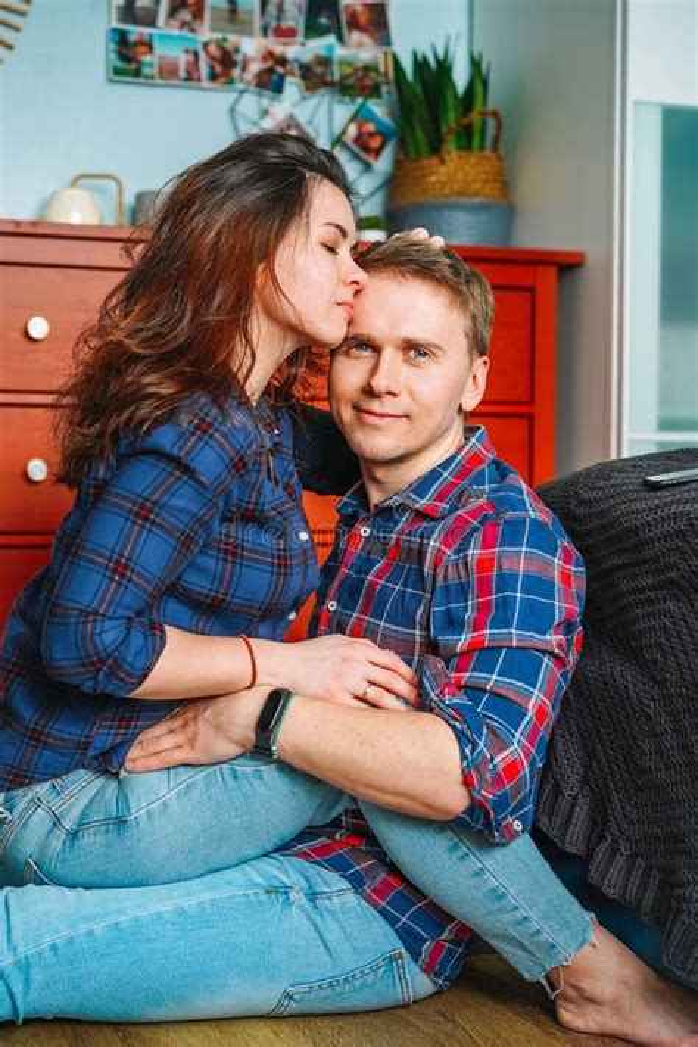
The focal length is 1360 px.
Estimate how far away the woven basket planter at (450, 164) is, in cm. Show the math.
Opposite edges: (390, 187), (508, 187)
Actual size: about 24.6 cm
Size in pixels = 508 - 390 = 118 px
Distance from the camera = focal length * actual size / size in pixels = 1360 * 24.6 / 118 = 283.5 cm
